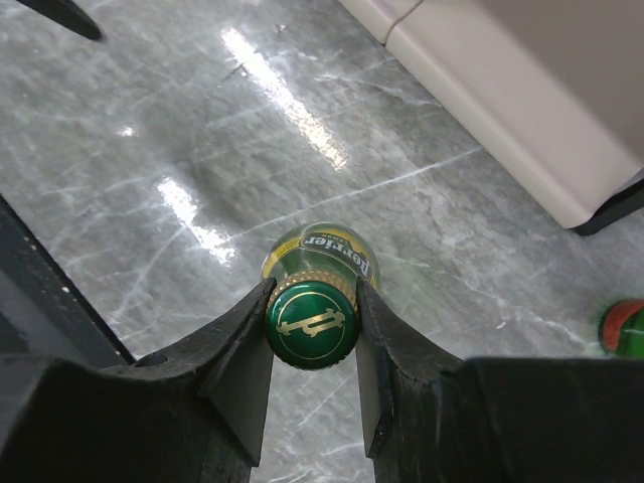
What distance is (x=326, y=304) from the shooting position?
0.113 metres

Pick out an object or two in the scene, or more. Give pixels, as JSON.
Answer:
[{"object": "green Perrier bottle", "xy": [310, 324]}]

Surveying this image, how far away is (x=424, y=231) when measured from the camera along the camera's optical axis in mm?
357

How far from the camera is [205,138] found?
37.0cm

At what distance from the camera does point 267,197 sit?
1.201 feet

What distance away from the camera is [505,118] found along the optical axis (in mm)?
329

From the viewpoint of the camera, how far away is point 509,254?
0.353m

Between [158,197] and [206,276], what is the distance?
0.287 feet

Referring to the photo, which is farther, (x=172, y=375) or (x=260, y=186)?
(x=260, y=186)

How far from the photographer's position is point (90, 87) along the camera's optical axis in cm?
37.8

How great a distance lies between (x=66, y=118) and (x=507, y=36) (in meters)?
0.411

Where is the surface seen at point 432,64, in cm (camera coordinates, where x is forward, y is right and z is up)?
(33.4, 8.7, 14.8)

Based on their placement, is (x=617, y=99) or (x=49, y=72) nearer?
(x=617, y=99)

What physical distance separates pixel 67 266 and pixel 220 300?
0.154 metres

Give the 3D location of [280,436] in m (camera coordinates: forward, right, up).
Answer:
(0.064, -0.008, -0.032)

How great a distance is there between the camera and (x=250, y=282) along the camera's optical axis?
1.201 ft

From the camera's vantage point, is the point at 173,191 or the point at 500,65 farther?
the point at 173,191

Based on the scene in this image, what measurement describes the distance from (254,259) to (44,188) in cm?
21.8
